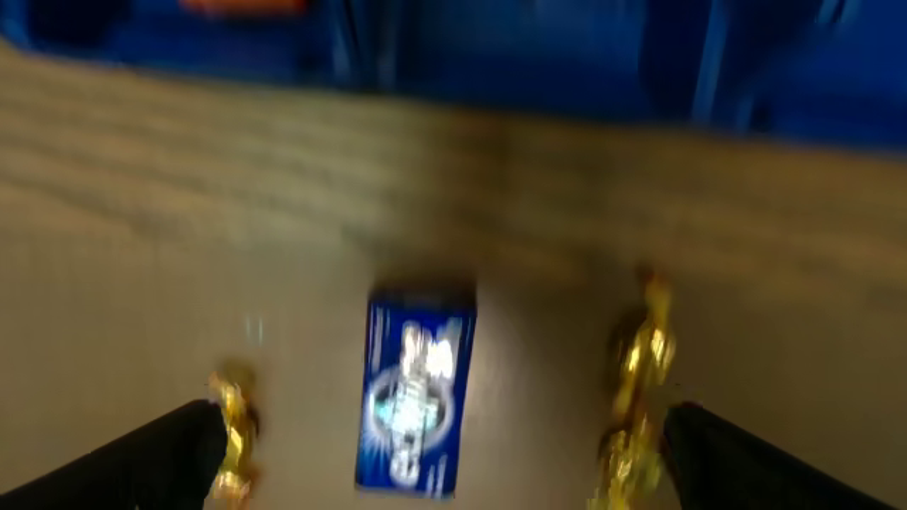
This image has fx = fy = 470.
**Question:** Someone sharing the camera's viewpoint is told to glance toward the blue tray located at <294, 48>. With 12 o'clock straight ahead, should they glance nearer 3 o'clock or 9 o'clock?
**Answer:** 9 o'clock

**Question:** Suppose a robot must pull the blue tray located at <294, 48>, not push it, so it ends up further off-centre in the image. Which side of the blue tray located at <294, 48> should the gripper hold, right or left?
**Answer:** Left

